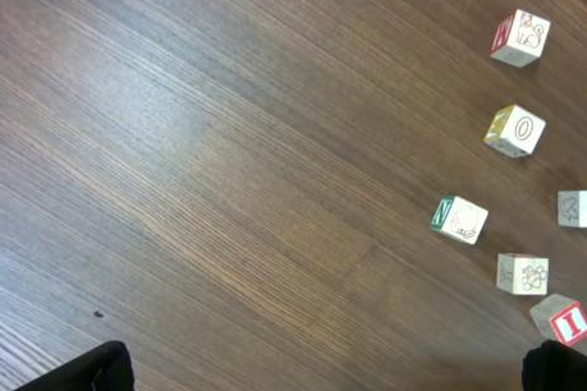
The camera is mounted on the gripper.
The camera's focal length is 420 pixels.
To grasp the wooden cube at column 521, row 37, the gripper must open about 40 millimetres.
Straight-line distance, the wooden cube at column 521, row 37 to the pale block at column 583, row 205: 145 millimetres.
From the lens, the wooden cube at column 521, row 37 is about 329 millimetres away.
